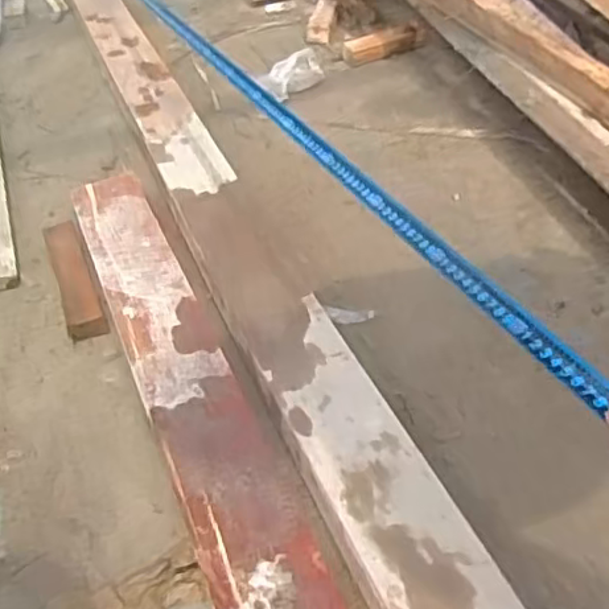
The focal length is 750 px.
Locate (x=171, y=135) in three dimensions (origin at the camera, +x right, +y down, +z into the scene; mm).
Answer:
(-265, -334, 1474)

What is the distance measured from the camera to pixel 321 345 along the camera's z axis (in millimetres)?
1013

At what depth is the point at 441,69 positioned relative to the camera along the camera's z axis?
175.4cm

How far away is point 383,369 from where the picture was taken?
106.9 centimetres

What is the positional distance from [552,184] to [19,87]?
1313 millimetres

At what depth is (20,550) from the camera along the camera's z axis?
35.97 inches

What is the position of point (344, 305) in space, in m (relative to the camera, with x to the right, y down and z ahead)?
(0.061, 0.002, 1.169)

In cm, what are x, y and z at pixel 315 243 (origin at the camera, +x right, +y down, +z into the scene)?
(1.7, -10.3, 126.8)

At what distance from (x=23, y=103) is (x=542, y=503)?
1.528 m

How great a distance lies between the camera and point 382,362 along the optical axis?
1.076m

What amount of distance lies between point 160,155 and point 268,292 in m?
0.461

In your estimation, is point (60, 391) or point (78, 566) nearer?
point (78, 566)

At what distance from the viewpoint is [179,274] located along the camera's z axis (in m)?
1.170

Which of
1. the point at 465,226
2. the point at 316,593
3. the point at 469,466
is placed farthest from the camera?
the point at 465,226

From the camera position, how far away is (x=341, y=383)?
3.145ft

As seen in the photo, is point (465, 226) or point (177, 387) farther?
point (465, 226)

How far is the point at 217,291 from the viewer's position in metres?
1.135

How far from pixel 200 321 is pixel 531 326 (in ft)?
2.175

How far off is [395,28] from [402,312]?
96.9 centimetres

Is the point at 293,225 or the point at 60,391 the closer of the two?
the point at 60,391

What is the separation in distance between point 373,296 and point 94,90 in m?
1.071

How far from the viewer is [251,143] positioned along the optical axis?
1614mm

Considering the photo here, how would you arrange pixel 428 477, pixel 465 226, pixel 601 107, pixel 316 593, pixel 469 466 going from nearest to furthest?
pixel 316 593 < pixel 428 477 < pixel 469 466 < pixel 601 107 < pixel 465 226
